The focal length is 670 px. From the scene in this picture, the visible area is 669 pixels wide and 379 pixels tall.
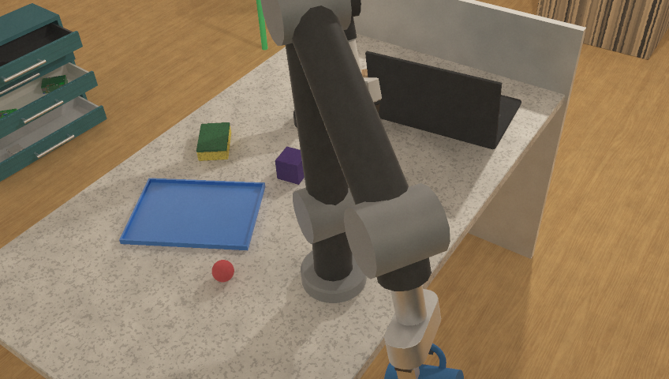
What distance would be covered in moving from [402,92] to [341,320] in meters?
0.602

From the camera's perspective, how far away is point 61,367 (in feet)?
3.793

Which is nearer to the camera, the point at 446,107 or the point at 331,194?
the point at 331,194

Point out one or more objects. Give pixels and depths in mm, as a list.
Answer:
- tray (195, 214): 1432 mm
- laptop (442, 100): 1523 mm
- ball (222, 271): 1261 mm
- cube (289, 166): 1469 mm

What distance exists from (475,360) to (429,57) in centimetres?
85.7

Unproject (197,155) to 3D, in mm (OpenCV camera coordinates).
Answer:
(-320, -78, 1563)

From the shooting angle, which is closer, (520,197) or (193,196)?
(193,196)

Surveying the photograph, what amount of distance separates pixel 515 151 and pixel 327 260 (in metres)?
0.604

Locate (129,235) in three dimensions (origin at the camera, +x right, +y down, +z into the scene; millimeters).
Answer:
(-426, 96, 1390)

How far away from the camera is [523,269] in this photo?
2.095m

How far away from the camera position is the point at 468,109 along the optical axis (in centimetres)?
150.5

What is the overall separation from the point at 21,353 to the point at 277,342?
1.485ft

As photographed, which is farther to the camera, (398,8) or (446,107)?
(398,8)

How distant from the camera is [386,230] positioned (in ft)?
2.638

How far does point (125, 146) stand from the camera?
2.654m

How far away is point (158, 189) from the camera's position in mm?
1499

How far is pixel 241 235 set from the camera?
1.378 metres

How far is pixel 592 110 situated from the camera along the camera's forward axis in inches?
107.05
